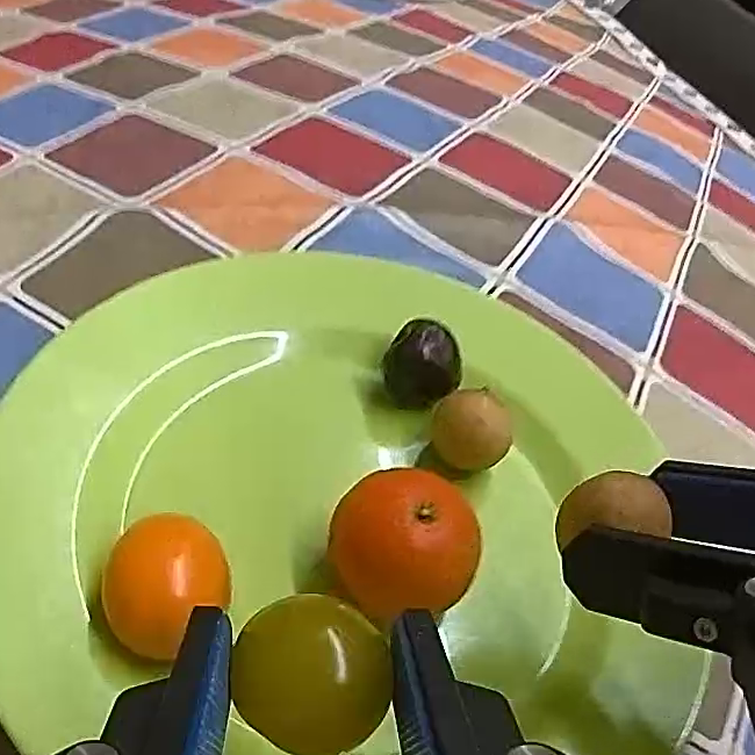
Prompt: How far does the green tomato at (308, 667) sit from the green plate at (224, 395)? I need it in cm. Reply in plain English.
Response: The vector from the green plate at (224, 395) to the green tomato at (308, 667) has a length of 13 cm.

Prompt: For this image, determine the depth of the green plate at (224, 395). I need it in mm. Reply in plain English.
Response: The green plate at (224, 395) is at a depth of 228 mm.

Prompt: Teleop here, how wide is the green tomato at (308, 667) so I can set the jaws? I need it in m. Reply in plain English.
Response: The green tomato at (308, 667) has a width of 0.03 m.

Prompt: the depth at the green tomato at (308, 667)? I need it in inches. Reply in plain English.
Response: The camera is separated from the green tomato at (308, 667) by 4 in.

